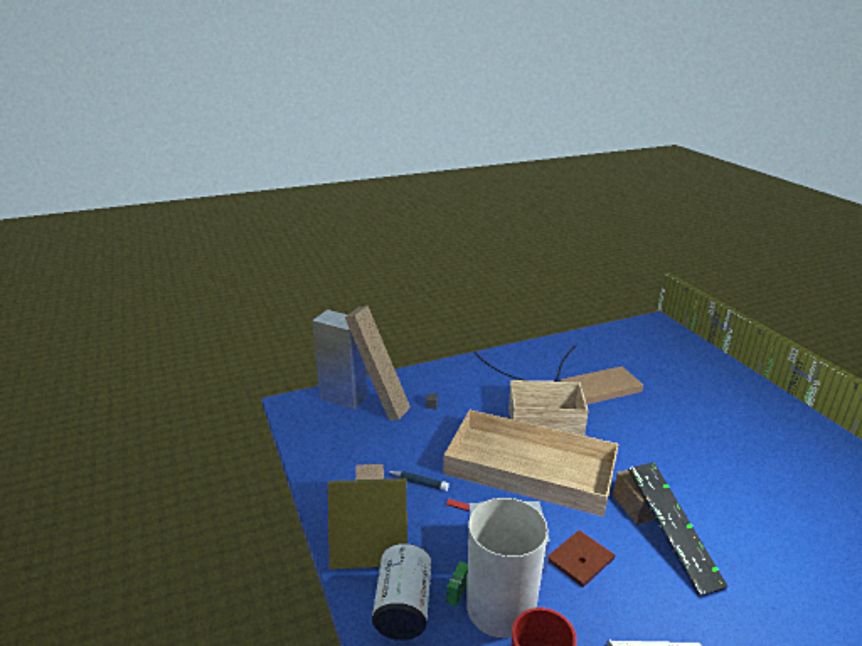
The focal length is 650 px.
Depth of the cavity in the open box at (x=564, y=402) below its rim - 62 mm
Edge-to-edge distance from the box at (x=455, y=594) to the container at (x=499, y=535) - 9 mm
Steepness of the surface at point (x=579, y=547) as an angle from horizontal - 0 degrees
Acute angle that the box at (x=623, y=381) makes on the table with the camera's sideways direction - 20 degrees
